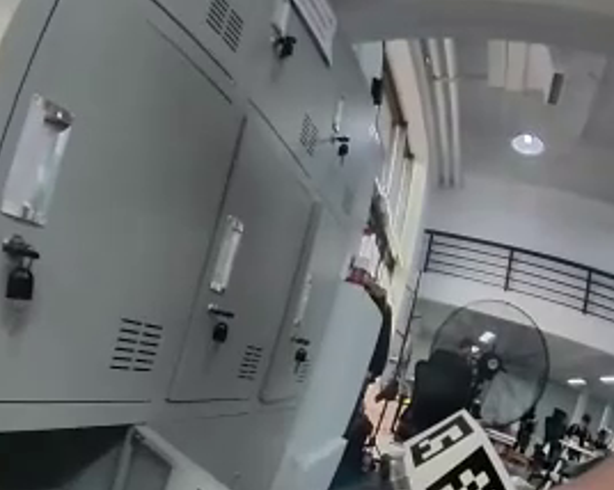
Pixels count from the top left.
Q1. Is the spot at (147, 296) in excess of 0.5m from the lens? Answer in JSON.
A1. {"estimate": false}

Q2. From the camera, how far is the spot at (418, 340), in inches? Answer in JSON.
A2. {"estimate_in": 209.9}

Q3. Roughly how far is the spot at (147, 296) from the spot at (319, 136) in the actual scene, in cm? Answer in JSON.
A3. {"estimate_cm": 54.3}

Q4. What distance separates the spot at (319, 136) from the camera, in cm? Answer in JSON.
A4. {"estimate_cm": 78.2}

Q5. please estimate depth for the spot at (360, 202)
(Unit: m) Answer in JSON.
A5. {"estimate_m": 1.117}

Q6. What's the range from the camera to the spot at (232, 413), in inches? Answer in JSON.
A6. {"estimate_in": 22.6}

